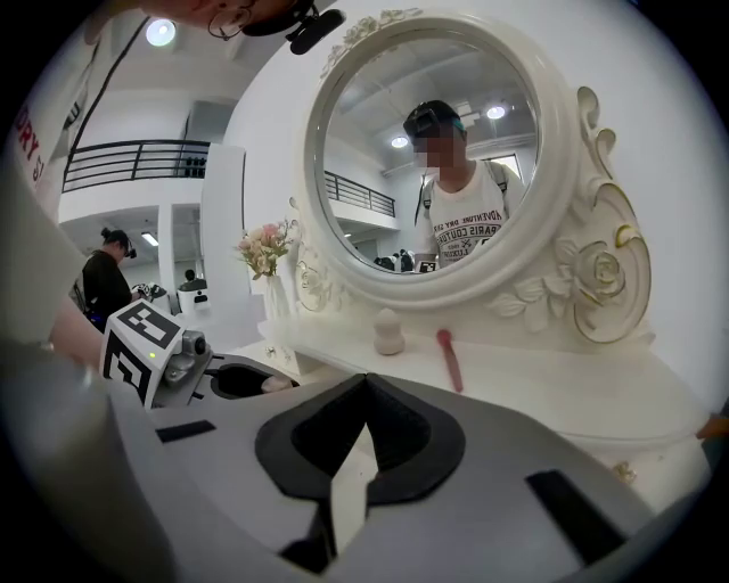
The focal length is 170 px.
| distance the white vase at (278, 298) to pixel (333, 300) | 8 inches |
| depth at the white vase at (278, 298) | 19 inches |
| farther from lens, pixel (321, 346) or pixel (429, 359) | pixel (321, 346) |
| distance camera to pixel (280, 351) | 14 inches |
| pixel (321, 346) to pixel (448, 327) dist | 8 inches |
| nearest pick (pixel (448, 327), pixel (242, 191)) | pixel (448, 327) |
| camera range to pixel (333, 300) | 15 inches |
